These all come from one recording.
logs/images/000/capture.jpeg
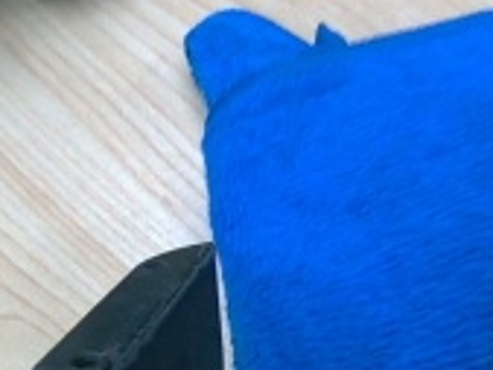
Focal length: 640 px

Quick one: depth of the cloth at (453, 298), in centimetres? 14.0
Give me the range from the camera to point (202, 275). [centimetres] 9.2
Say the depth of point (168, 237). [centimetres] 19.3
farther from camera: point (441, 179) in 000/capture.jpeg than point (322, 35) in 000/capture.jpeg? no
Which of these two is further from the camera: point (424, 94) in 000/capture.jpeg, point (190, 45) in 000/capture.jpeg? point (190, 45) in 000/capture.jpeg
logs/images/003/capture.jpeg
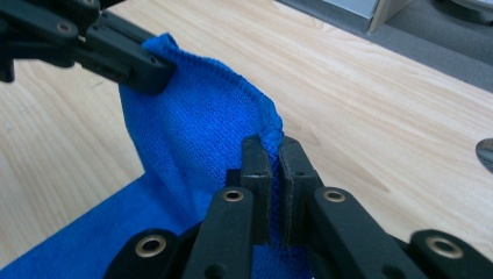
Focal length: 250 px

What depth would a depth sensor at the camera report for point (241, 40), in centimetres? 35.3
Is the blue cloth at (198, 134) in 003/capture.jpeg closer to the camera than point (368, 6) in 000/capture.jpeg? yes
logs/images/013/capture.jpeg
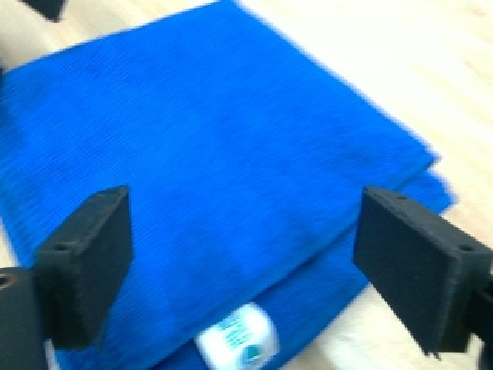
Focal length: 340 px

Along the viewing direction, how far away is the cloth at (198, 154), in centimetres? 14.1
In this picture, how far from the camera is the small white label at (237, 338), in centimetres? 10.3
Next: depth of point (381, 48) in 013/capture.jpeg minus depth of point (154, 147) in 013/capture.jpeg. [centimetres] 6.6
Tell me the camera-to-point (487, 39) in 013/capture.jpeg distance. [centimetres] 21.8
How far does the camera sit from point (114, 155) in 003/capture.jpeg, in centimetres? 24.8
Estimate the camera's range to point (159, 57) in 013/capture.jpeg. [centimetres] 16.0
